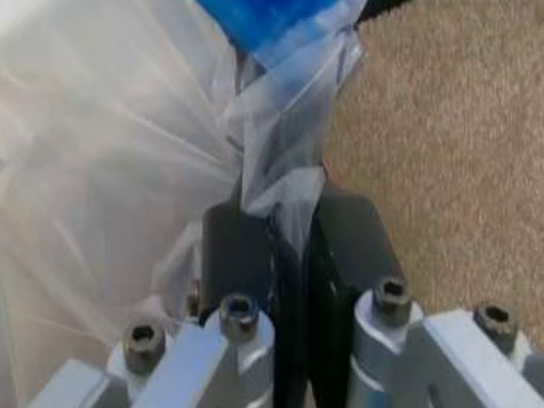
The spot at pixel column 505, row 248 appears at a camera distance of 38 centimeters.
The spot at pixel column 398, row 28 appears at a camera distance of 46 centimeters.
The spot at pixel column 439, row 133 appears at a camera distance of 42 centimeters.
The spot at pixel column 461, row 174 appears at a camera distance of 41 centimeters.
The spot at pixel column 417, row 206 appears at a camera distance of 41 centimeters.
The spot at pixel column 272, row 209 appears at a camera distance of 11 centimeters.
